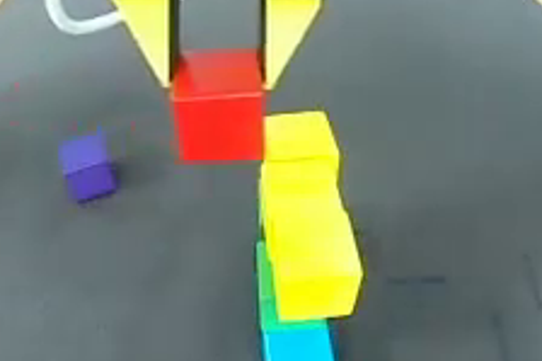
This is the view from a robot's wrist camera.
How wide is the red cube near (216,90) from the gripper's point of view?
3.0 centimetres
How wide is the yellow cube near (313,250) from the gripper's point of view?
3.1 centimetres
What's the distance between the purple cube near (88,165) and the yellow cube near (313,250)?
18.4 centimetres
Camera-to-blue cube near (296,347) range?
22.1 centimetres
